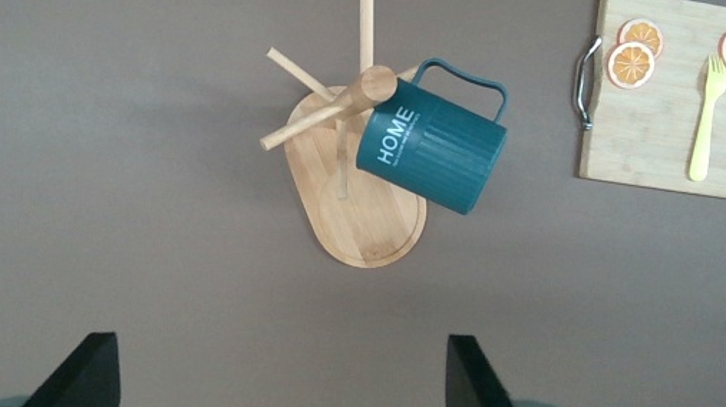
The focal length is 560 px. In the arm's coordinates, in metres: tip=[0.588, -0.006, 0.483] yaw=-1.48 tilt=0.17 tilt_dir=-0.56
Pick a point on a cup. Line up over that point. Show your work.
Cup: pixel (435, 145)
Going straight down, the gripper lands at: (265, 232)
Error right in the image: about 0.122 m
Error up in the image: about 0.082 m
Image right, in the arm's axes = (cos(yaw), sin(yaw)) = (cos(-1.48), sin(-1.48)) = (0.091, -0.996)
Image up, in the arm's axes = (-sin(yaw), cos(yaw)) = (0.996, 0.091)
Move = error right * image right + error up * image up = 0.122 * (0.091, -0.996) + 0.082 * (0.996, 0.091) = (0.093, -0.114) m
Goal = tip + move = (0.588, -0.006) + (0.093, -0.114) = (0.681, -0.120) m
Distance to move = sqrt(0.093^2 + (-0.114)^2) = 0.147 m
Lined up to begin with (within 0.02 m)? 0.147 >= 0.02, so no
